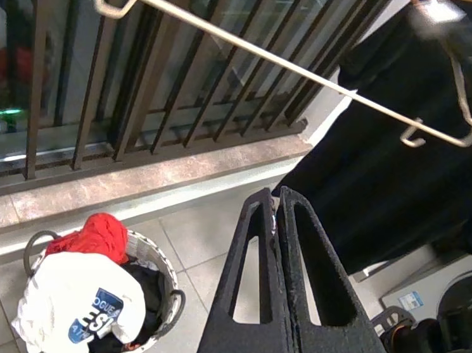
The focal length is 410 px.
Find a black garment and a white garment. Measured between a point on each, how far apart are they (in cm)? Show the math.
Black garment: at (396, 195), depth ≈ 94.0 cm
White garment: at (81, 303), depth ≈ 93.4 cm
Gap across the image ≈ 75.9 cm
Depth gap = 94.0 − 93.4 = 0.6 cm
Distance = √(gap across the image² + depth gap²) = √(75.9² + 0.6²) = 75.9 cm
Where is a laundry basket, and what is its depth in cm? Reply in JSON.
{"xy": [143, 249], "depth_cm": 120.6}
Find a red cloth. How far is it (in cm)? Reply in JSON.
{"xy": [101, 238], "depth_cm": 110.1}
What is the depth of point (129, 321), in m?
1.01
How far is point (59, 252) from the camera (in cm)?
106.0
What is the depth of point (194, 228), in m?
1.71
